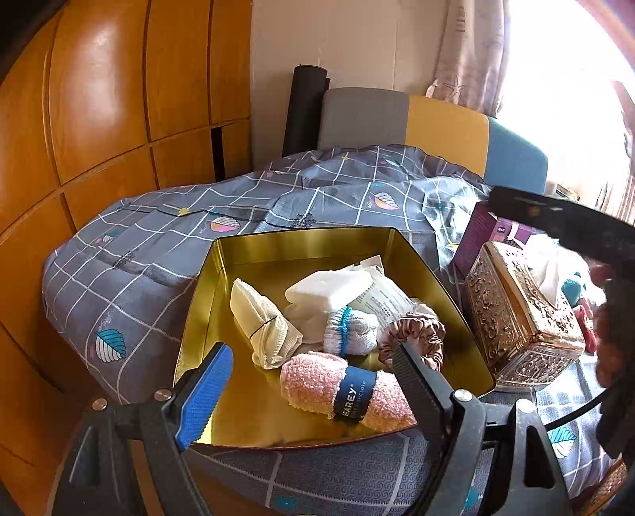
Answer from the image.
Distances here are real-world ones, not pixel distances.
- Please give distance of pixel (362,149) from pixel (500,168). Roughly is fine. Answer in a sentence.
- My estimate is 64 centimeters.
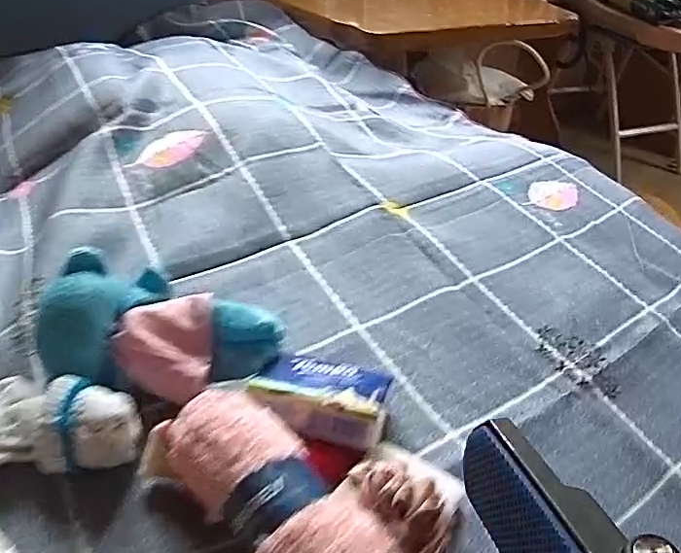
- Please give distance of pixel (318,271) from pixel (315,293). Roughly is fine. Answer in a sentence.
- My estimate is 2 centimeters.
